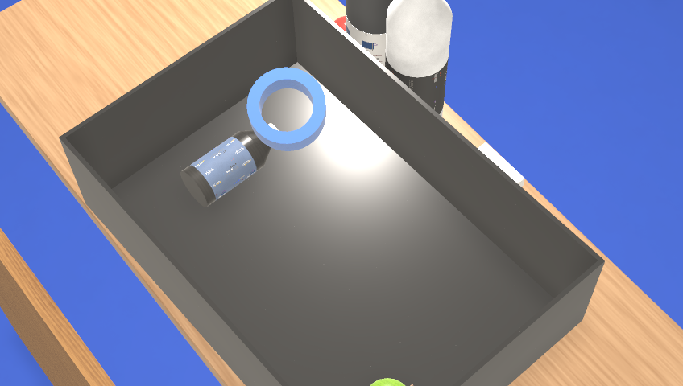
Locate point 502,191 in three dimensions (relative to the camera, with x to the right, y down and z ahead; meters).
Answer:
(0.210, -0.002, 1.473)

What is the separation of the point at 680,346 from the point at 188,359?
1.291 meters

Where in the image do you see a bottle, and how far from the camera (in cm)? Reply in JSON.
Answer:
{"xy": [225, 166], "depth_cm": 159.3}

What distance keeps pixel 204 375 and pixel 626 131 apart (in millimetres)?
1199

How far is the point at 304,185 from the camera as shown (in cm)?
164.3

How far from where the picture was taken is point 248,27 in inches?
63.40

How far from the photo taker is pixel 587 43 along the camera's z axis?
296.2 centimetres

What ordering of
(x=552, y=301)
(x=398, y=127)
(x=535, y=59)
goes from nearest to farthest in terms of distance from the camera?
(x=552, y=301) < (x=398, y=127) < (x=535, y=59)

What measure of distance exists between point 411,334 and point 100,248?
4.356 ft

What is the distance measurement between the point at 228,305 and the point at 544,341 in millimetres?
426

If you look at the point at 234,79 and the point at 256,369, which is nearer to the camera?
the point at 256,369

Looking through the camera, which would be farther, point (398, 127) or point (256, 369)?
point (398, 127)

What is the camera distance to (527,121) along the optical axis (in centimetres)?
283.6

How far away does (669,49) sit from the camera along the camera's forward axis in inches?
116.05

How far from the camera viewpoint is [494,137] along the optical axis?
281.2 cm

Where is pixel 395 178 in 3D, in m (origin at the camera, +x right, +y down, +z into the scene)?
(0.078, -0.021, 1.646)

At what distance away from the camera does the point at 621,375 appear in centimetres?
148.4

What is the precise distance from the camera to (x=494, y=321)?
1524mm
